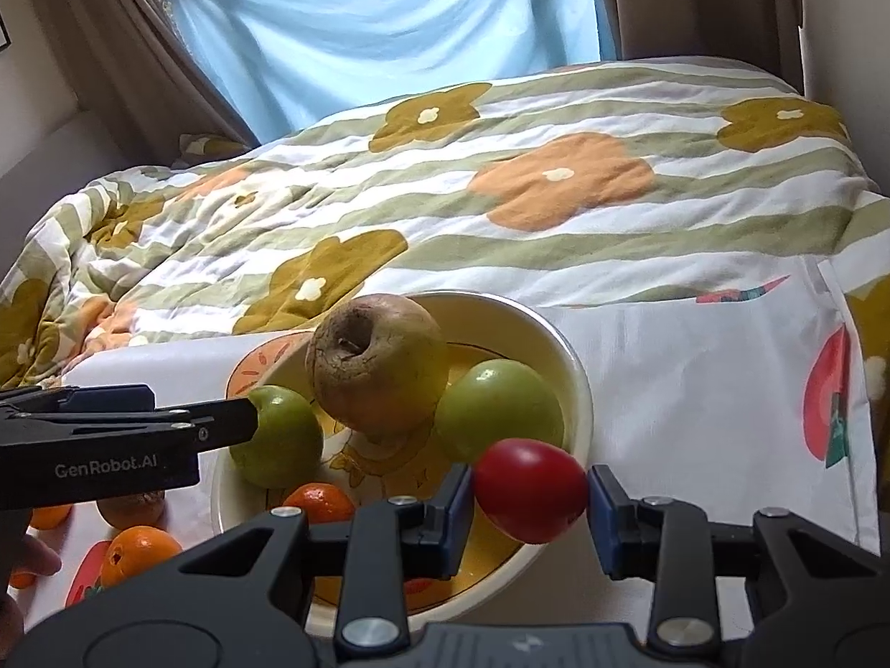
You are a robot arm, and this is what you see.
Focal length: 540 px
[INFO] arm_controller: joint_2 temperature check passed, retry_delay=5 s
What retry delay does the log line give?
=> The retry delay is 5 s.
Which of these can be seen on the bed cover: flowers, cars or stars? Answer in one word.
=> Flowers
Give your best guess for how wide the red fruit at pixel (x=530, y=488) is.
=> About 3.0 cm, judging by the image.
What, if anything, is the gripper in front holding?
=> It is holding a shiny, round red fruit that looks like a small tomato.
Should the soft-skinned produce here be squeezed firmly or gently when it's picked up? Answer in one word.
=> Gently
